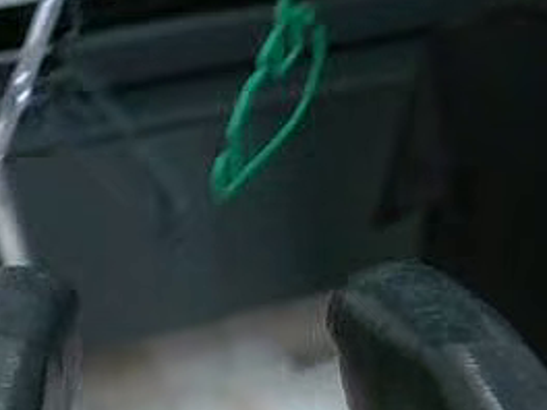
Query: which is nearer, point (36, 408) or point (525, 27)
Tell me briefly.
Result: Point (36, 408), by the look of it.
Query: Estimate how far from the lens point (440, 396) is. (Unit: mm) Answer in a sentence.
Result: That's 74 mm.
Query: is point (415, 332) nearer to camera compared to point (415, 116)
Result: yes
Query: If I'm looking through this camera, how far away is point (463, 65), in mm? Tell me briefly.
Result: Close to 894 mm.
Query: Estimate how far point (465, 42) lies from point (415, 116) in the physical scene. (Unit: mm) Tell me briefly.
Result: Roughly 98 mm.
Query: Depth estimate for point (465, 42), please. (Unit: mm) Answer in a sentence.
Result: It's about 883 mm away.
